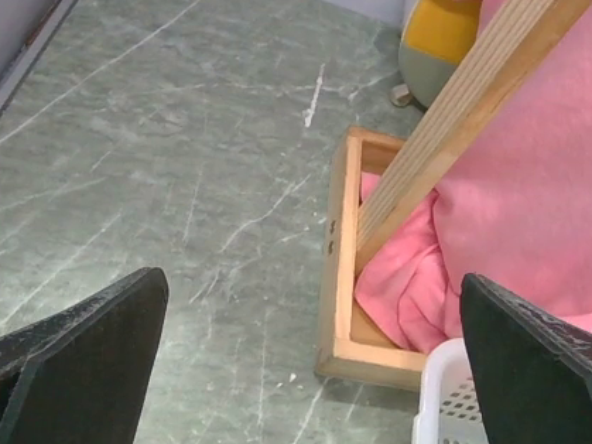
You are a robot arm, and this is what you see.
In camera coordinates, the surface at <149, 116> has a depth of 555 mm.
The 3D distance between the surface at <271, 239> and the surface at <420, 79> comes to 248 mm.
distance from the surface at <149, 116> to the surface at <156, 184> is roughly 81 mm
